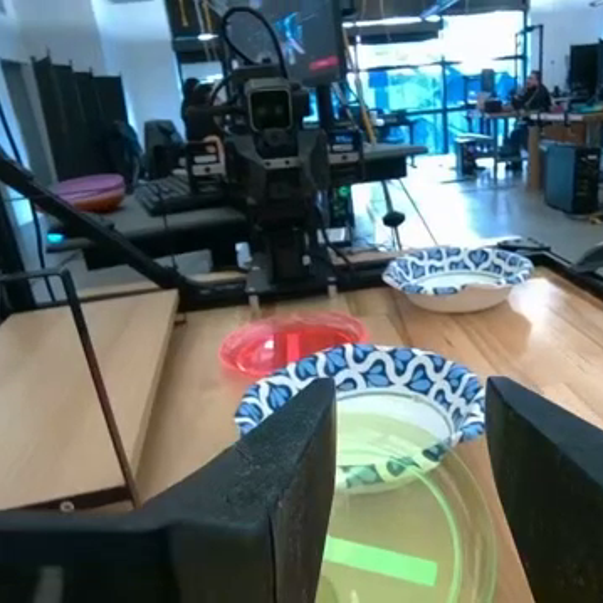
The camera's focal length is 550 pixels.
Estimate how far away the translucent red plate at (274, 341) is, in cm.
63.1
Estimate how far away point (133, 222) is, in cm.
105.7
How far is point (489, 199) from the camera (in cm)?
514.0
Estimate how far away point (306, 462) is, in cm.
7.2
